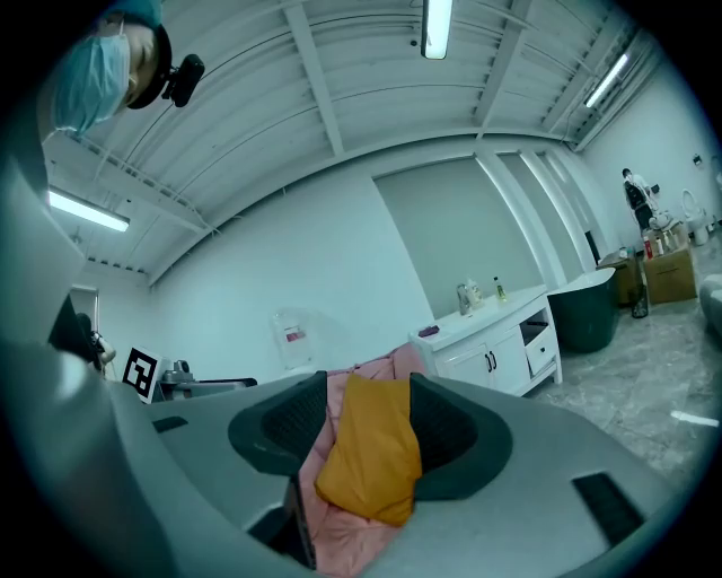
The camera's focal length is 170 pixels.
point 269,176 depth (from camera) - 1.60 m
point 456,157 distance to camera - 1.76 m
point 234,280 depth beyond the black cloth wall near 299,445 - No black cloth wall in this image
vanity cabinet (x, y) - 491,339
